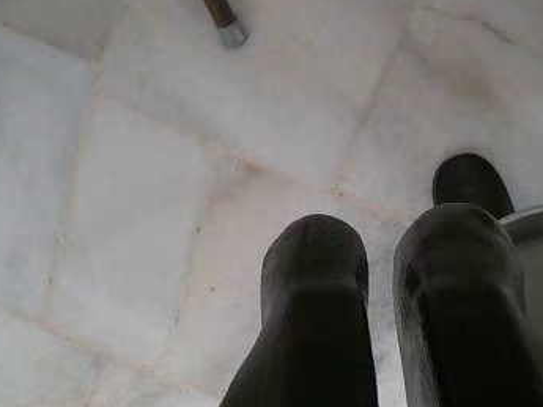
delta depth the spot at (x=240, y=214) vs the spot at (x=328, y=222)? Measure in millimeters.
537
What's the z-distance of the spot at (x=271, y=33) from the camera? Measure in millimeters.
612
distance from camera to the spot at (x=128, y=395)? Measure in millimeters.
679
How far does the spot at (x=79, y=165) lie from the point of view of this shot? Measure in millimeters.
669
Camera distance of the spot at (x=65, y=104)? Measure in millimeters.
663
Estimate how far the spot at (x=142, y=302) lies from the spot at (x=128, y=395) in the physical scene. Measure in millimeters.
102
